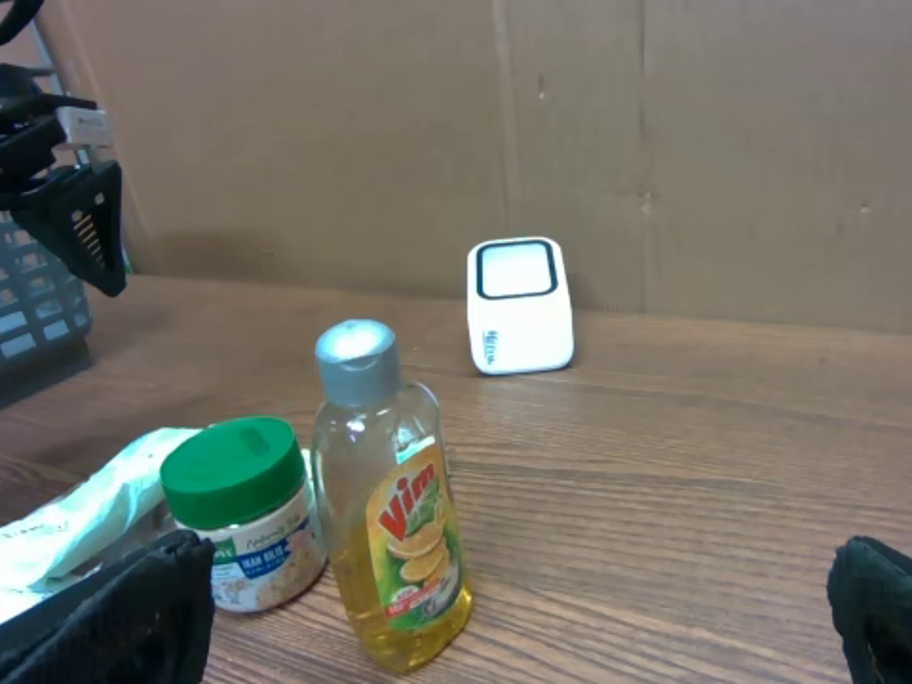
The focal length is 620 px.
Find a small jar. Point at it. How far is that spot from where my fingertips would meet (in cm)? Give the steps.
Where the fingertips would meet: at (536, 564), depth ≈ 9.5 cm
Small jar: at (232, 474), depth ≈ 30.1 cm
Forward = object depth - fingertip depth = 30.1 - 9.5 = 20.6 cm
Right of the fingertips ≈ -14.9 cm
Down from the fingertips ≈ 3.2 cm
Straight-line distance = sqrt(forward^2 + right^2 + down^2) = sqrt(20.6^2 + (-14.9)^2 + 3.2^2) = 25.6 cm
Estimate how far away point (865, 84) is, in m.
0.49
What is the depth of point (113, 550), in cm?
31.9
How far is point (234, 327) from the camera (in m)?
0.70
